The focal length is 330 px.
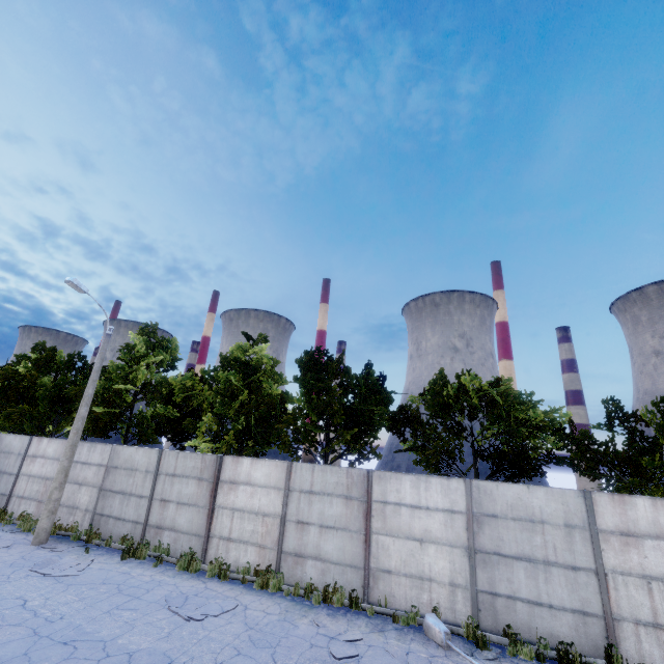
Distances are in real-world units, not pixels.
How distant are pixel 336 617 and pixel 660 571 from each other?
8155 millimetres

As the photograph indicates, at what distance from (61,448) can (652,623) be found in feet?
74.3

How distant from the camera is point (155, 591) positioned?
9578mm

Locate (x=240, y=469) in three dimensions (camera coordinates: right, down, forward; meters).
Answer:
(-3.54, 5.30, 12.79)

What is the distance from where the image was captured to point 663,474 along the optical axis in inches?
451

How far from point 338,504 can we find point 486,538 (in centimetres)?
449

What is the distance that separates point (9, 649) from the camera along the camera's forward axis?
655 cm

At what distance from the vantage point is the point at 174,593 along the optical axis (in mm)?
9391

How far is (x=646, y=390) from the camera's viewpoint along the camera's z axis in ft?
228

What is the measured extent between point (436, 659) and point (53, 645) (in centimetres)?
812

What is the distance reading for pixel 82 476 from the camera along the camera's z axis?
15336 millimetres

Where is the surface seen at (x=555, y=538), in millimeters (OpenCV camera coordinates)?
(6040, 5591, 8969)

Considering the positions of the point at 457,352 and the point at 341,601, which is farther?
the point at 457,352

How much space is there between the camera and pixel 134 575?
418 inches

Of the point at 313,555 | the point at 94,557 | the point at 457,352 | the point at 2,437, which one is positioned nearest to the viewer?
the point at 313,555

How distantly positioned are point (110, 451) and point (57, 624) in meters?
8.68

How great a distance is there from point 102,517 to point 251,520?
7.32 meters

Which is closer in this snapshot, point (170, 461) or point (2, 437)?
point (170, 461)

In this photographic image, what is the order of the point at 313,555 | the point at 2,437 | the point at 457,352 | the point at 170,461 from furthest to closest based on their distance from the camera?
the point at 457,352, the point at 2,437, the point at 170,461, the point at 313,555

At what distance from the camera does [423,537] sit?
9977 millimetres

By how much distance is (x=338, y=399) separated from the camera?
1507 centimetres

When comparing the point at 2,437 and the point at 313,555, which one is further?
the point at 2,437

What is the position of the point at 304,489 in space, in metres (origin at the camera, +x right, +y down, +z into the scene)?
(-0.97, 5.54, 11.70)
